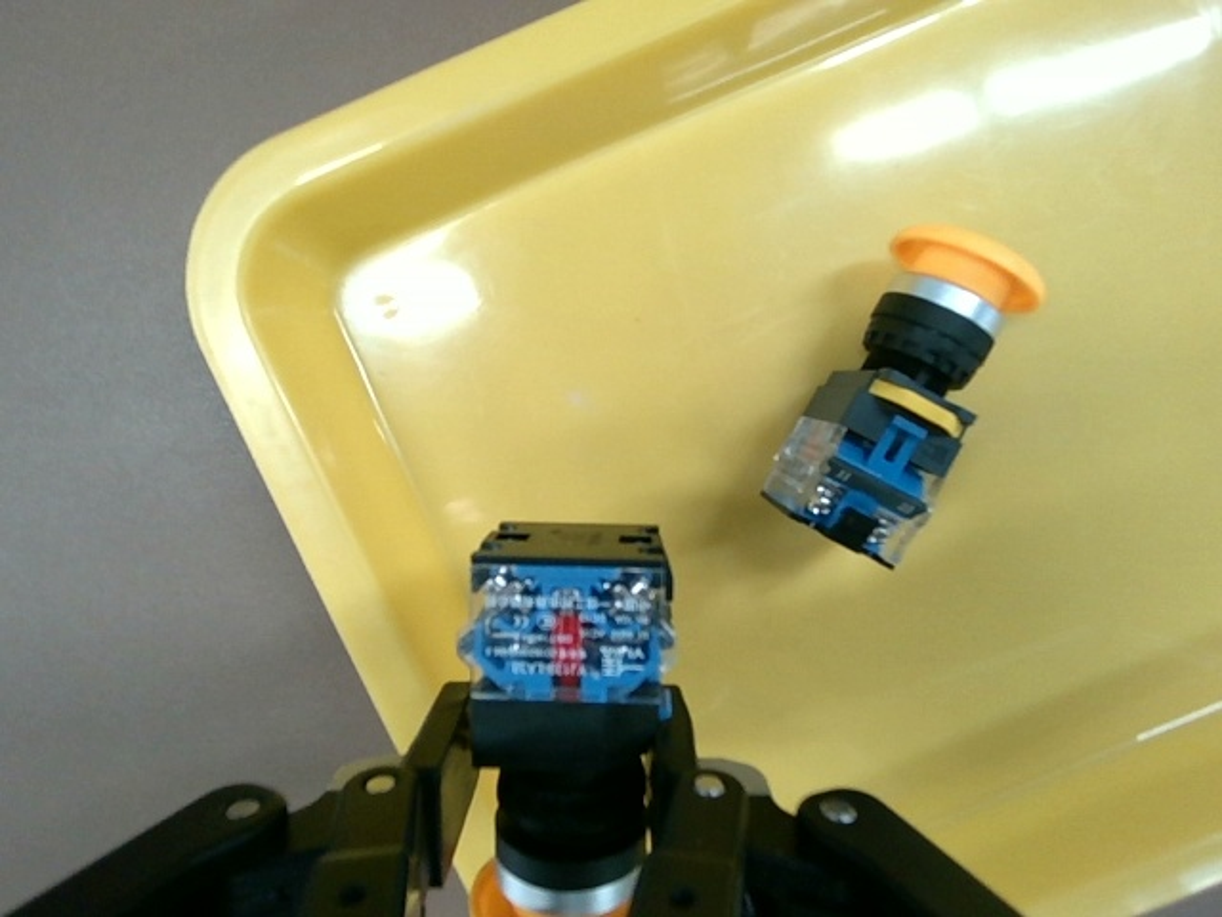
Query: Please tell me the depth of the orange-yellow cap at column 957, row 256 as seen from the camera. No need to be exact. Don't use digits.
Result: Seventeen centimetres.
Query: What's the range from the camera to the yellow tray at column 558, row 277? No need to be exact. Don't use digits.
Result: Twenty centimetres.
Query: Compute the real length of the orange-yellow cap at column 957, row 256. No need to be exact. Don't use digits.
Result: Four centimetres.
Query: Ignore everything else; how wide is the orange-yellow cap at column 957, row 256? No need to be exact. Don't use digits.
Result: One centimetre.
